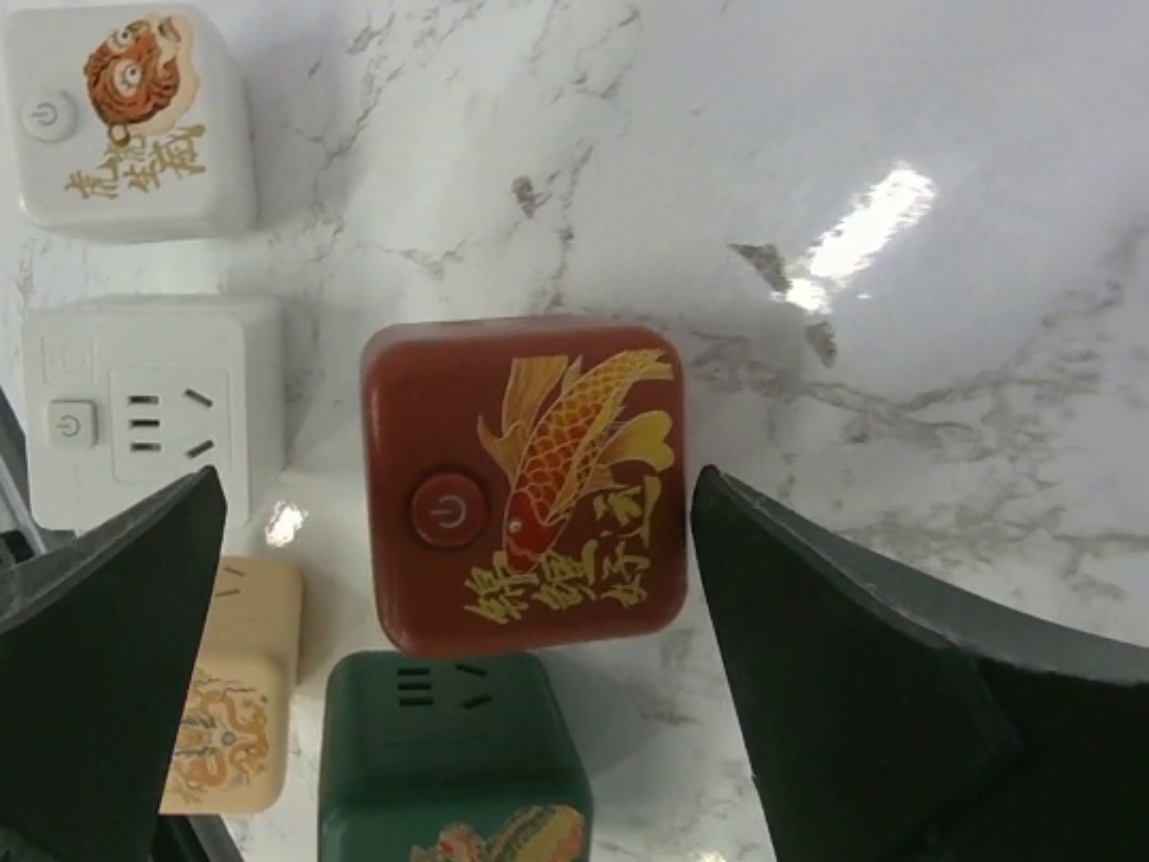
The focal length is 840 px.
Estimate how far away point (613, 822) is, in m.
0.213
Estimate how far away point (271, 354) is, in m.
0.252
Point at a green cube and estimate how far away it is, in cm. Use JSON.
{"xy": [454, 784], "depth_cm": 16.7}
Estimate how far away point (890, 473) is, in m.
0.161
